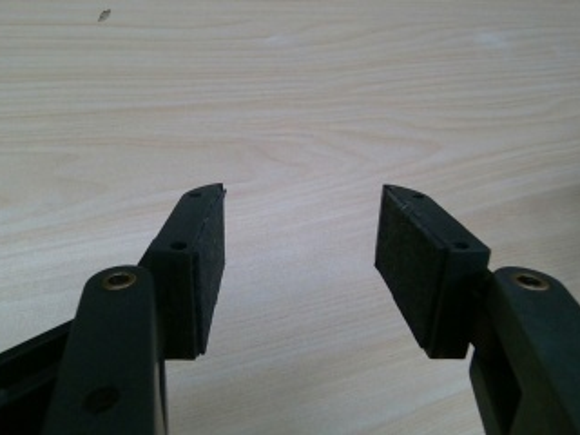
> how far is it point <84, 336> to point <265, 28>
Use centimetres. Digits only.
27.6
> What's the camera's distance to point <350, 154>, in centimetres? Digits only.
23.3
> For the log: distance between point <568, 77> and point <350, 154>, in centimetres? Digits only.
24.4
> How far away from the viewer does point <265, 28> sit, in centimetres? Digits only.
28.6
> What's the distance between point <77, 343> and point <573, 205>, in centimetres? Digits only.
28.7
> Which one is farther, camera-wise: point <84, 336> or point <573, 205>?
point <573, 205>
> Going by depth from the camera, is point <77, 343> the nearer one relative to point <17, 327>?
yes
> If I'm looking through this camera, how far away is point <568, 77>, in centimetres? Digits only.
34.1
